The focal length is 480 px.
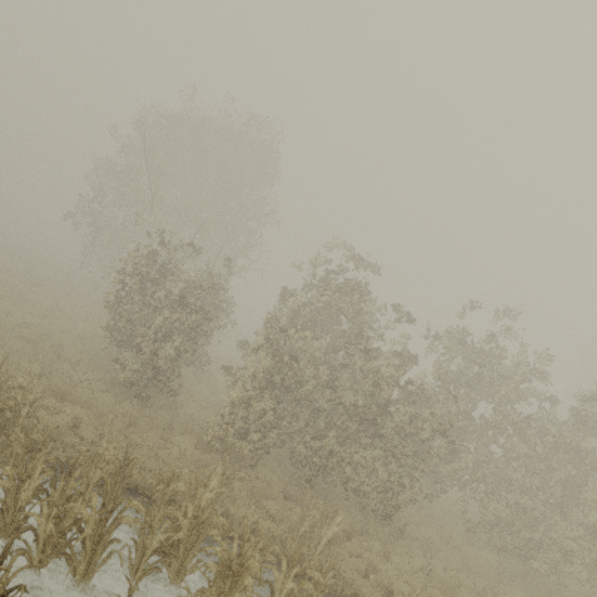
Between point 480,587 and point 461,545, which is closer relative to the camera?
point 480,587

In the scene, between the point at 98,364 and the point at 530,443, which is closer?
the point at 530,443

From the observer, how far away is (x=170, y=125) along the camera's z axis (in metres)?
28.5

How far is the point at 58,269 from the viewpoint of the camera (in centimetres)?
3140

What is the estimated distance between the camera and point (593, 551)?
12.0m

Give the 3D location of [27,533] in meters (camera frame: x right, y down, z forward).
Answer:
(-4.43, 3.84, 7.08)

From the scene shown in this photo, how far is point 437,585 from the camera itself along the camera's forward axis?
31.9 ft

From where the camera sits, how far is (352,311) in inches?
581

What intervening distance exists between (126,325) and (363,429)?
26.5ft

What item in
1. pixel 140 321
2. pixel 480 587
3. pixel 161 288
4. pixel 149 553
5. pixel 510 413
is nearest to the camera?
pixel 149 553

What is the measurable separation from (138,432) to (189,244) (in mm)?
7213

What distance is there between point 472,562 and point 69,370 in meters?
12.5

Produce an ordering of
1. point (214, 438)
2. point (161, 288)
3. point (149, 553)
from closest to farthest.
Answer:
point (149, 553) < point (214, 438) < point (161, 288)

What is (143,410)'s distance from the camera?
44.3 ft

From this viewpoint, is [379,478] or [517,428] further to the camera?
[517,428]

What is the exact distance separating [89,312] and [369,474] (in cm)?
1703

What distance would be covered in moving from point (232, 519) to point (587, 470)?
35.5ft

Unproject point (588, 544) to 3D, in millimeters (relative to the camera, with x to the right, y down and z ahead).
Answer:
(7596, 6486, 11988)

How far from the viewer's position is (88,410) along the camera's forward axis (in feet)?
37.2

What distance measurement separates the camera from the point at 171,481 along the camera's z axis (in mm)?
8282

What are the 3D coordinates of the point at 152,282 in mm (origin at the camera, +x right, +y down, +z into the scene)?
(-4899, -418, 15829)

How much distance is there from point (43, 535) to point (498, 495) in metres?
12.4

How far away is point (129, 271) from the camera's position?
15.8 metres
